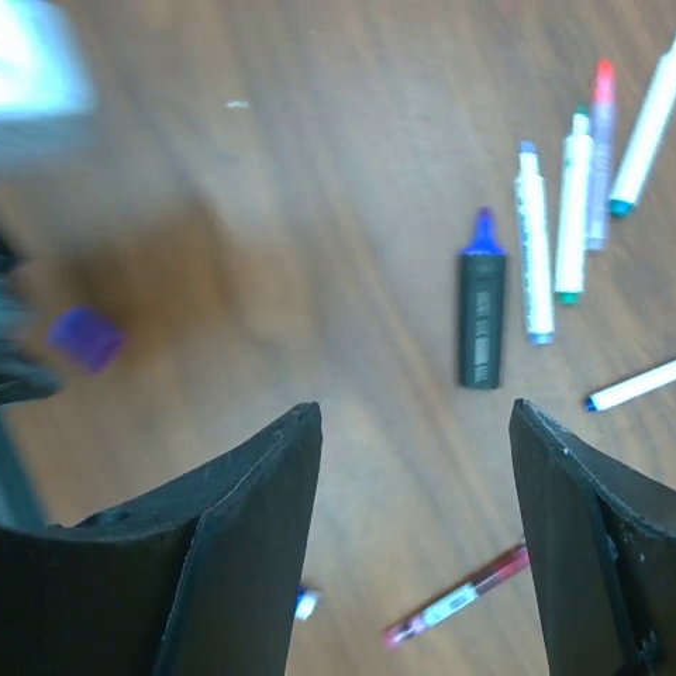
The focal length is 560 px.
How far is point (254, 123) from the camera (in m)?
0.31
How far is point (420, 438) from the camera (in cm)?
31.6
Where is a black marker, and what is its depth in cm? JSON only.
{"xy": [482, 261], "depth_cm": 29.7}
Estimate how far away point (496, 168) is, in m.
0.31
